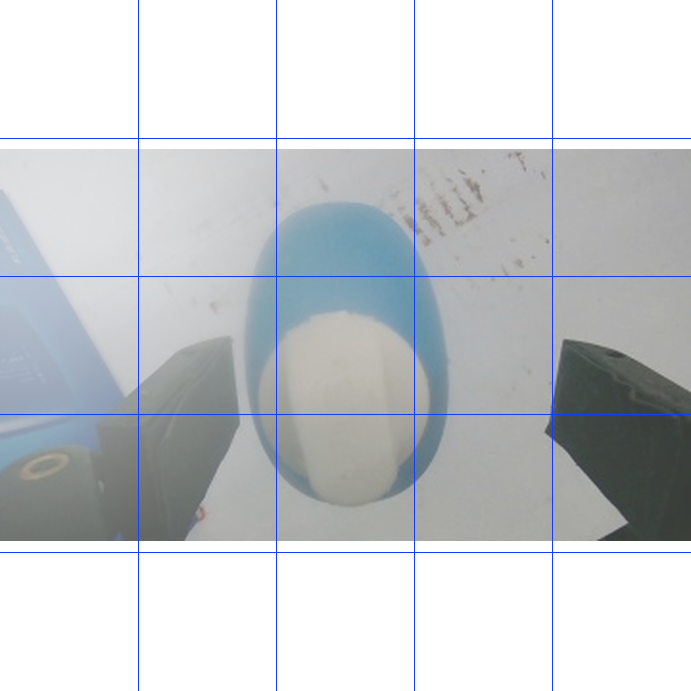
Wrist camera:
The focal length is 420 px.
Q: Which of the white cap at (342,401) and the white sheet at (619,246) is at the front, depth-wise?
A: the white cap
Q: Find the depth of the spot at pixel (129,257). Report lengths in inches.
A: 10.5 inches
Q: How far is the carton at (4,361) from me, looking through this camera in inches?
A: 7.7 inches
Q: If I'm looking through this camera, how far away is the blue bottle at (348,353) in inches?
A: 2.9 inches
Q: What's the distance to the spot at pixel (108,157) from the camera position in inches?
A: 10.3 inches
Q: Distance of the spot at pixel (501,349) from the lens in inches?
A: 10.5 inches
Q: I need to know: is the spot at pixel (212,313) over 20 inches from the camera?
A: no
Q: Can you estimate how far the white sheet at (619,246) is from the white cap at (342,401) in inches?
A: 10.5 inches
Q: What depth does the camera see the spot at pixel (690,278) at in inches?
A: 10.3 inches
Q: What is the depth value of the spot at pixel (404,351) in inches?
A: 3.1 inches
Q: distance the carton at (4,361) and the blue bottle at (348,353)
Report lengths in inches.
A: 7.9 inches
